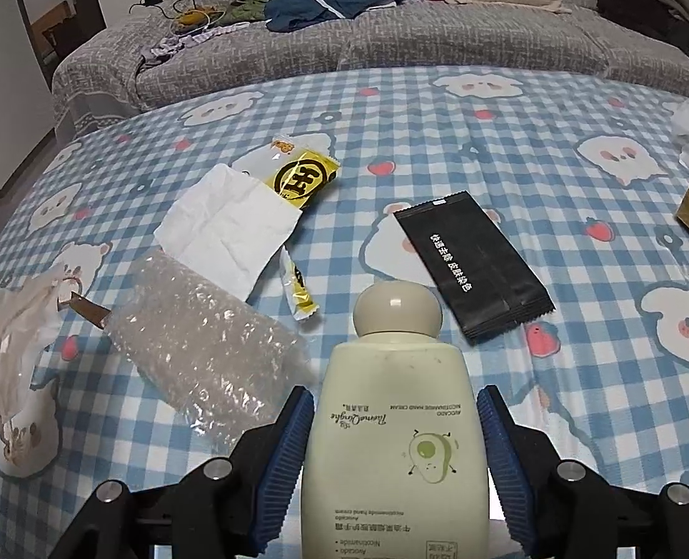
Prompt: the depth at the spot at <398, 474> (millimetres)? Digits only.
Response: 94

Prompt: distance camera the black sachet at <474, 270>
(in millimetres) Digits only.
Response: 229

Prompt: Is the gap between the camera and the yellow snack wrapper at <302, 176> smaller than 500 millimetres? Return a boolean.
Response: True

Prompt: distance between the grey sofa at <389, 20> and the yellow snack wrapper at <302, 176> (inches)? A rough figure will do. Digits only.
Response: 30

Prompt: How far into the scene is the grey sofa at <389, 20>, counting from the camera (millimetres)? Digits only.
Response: 800

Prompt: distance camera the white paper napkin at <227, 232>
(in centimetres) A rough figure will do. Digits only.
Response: 27

